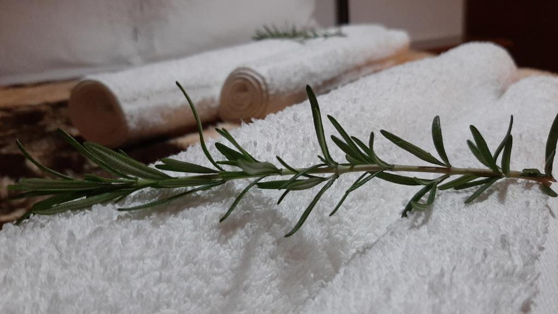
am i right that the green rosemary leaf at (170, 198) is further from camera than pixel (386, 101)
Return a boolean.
false
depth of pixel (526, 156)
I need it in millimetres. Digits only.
220
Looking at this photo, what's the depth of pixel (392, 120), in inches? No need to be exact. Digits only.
9
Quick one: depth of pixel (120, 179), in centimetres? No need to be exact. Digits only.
19
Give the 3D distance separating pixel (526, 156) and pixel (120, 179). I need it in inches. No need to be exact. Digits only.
5
